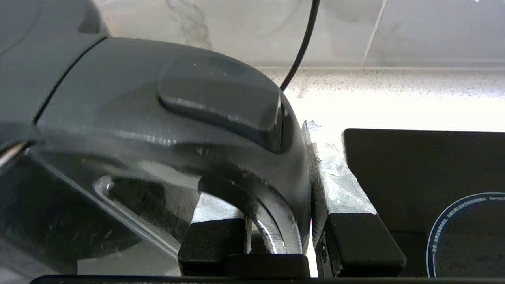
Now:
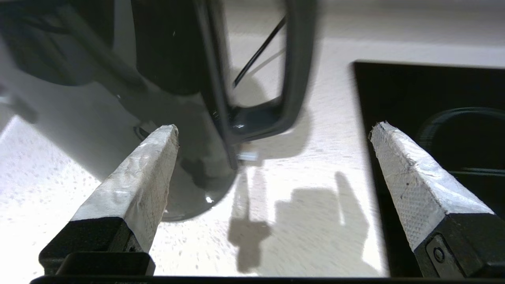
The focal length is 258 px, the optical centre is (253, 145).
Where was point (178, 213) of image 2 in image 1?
out of view
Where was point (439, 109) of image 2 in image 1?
[464, 194]
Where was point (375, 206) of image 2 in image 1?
out of view
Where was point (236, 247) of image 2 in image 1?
out of view
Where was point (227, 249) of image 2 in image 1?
out of view
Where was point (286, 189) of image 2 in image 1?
out of view
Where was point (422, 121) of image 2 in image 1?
[442, 213]
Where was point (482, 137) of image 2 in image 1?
out of view
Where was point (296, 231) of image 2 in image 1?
out of view
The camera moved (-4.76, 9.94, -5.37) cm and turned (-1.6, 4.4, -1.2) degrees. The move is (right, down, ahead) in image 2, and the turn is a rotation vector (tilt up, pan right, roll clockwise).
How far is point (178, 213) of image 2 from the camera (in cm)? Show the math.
In image 1: out of view, so can't triangulate
Depth by eye ≈ 26.3 cm
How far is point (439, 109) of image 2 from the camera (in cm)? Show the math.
In image 1: (464, 194)
Lens distortion: small
Corrected for the turn = (464, 194) rotated by (1.6, -4.4, 1.2) degrees = (431, 188)
Disparity in y = 188 − 109 = 79 px
Pixels from centre = 188 − 145 = 43 px
Depth = (focal length × move down − pixels from centre × move ahead) / disparity = (258 × 9.94 − 43 × (-5.37)) / 79 = (2564.52 − (-230.91)) / 79 = 2795.43 / 79 = 35.4 cm
